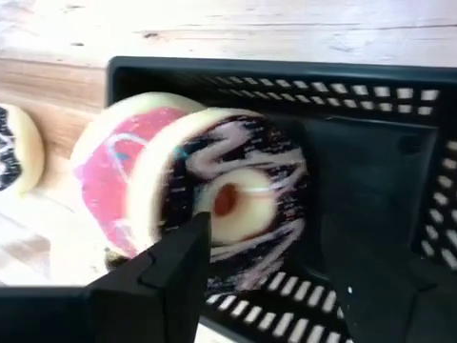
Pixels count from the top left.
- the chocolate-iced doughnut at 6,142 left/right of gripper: left
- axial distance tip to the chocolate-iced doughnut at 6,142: 15.4 centimetres
